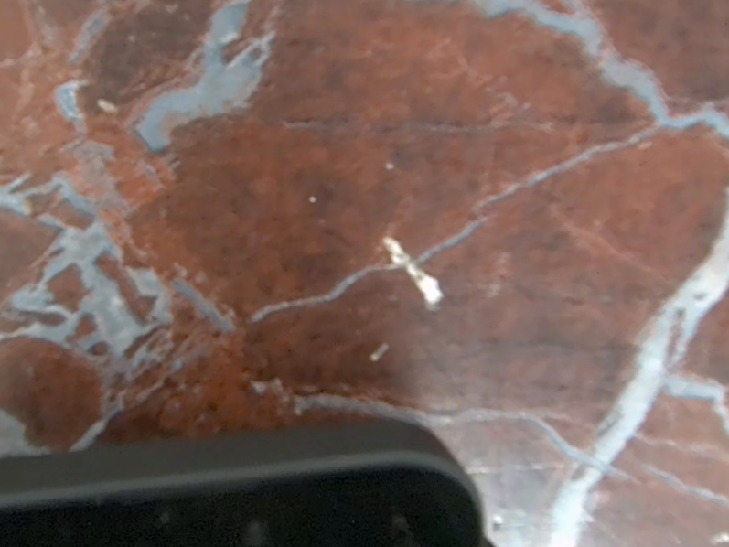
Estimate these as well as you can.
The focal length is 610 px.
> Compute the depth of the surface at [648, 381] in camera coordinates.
110 mm
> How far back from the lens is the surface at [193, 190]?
86 mm
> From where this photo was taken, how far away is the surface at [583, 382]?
108 mm
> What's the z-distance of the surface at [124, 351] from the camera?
89 mm
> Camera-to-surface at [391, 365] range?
100 mm
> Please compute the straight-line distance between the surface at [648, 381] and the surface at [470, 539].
38 mm
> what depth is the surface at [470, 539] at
92 mm
